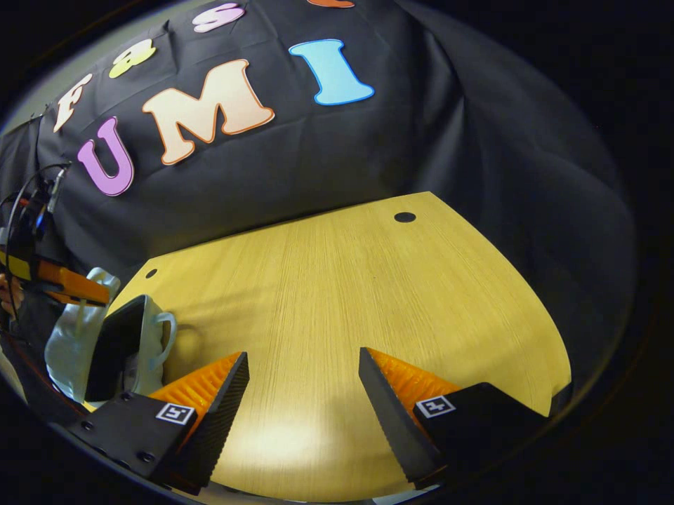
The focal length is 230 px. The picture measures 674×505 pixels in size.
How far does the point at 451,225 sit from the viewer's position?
1.613 feet

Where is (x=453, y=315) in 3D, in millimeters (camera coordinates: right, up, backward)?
(179, -103, -297)

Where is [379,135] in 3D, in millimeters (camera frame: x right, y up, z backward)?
(138, 386, -573)

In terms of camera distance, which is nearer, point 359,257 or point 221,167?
point 359,257

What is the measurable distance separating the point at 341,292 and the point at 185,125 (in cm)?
67.9

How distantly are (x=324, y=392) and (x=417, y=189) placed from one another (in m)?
0.688

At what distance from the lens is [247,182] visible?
1.937ft

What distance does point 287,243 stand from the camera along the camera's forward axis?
575mm

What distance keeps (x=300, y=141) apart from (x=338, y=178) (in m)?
0.163

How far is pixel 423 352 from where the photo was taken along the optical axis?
260 millimetres

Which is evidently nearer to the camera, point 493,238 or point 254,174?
point 254,174

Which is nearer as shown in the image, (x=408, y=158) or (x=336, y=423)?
(x=336, y=423)

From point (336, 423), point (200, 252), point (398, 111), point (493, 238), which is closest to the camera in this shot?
point (336, 423)

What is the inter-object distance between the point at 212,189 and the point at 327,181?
346mm

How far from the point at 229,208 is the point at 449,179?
0.739 meters

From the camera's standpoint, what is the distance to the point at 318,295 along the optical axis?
1.301ft

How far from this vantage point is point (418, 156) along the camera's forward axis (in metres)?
0.628

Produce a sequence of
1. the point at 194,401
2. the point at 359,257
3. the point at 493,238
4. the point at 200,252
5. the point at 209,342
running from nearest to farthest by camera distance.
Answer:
1. the point at 194,401
2. the point at 209,342
3. the point at 359,257
4. the point at 200,252
5. the point at 493,238

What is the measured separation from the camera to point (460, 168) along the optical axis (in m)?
0.664

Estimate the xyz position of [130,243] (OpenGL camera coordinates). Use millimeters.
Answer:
(-778, 49, -599)

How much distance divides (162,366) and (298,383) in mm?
263

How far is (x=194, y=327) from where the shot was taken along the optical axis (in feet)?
1.201

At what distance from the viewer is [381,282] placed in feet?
1.289
